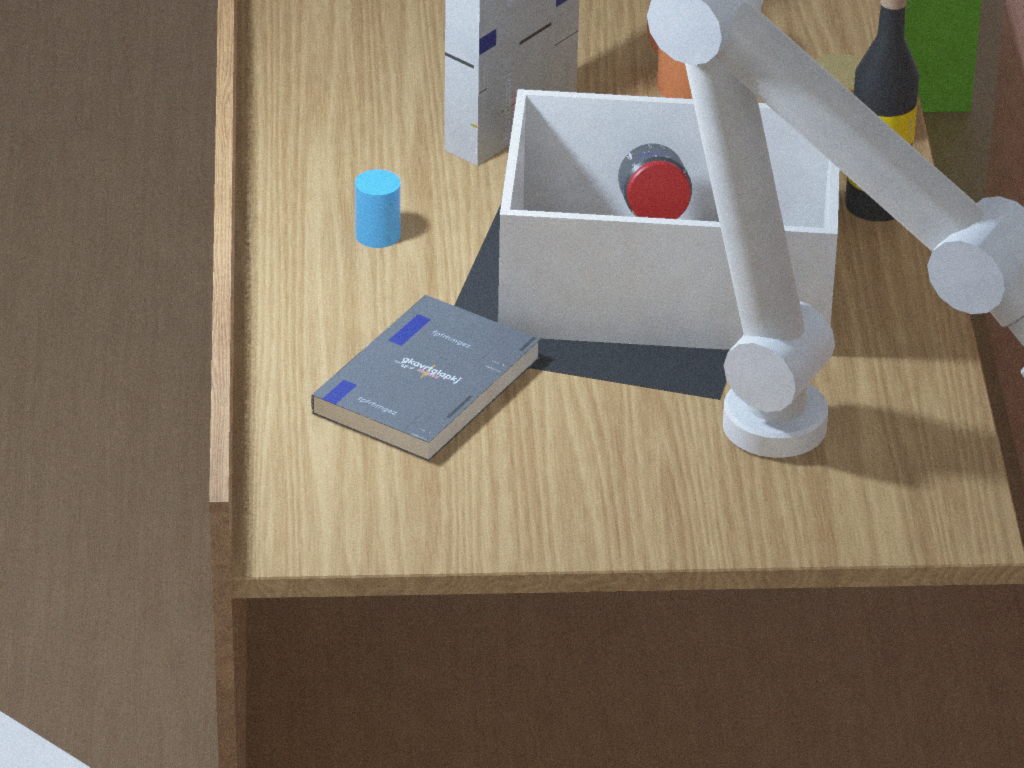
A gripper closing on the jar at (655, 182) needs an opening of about nine centimetres.
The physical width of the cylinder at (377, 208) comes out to five centimetres.
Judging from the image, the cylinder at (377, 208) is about nine centimetres long.
